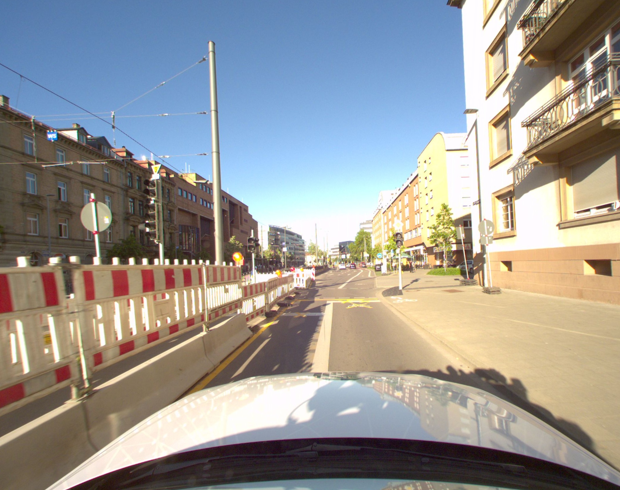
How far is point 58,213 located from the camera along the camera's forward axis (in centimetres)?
3218

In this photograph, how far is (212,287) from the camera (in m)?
4.99

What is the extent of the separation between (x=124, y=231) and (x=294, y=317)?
1616 inches

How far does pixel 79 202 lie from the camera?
34.9 m

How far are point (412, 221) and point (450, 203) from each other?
2163 cm

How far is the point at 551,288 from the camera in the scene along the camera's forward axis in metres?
8.81

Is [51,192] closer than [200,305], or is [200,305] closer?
[200,305]

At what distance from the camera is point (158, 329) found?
3.43 meters

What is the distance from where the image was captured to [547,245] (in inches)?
357

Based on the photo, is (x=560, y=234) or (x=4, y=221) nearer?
(x=560, y=234)

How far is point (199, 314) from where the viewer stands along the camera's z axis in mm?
4427

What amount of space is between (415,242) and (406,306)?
1991 inches

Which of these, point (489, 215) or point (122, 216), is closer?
point (489, 215)

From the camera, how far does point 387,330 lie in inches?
248

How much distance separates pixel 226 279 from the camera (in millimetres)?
5797

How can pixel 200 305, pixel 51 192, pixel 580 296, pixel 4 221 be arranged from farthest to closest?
pixel 51 192 > pixel 4 221 > pixel 580 296 > pixel 200 305

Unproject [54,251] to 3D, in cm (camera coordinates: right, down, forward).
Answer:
(-2564, 80, 3136)

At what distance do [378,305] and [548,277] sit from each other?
5755 mm

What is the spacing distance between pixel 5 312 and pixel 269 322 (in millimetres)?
5767

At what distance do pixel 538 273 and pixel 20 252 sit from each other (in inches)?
1530

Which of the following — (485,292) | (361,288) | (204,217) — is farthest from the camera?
(204,217)

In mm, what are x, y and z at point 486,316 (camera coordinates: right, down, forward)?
(4313, 1716, 6581)

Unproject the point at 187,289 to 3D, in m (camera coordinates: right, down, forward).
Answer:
(-1.68, 0.61, 4.12)
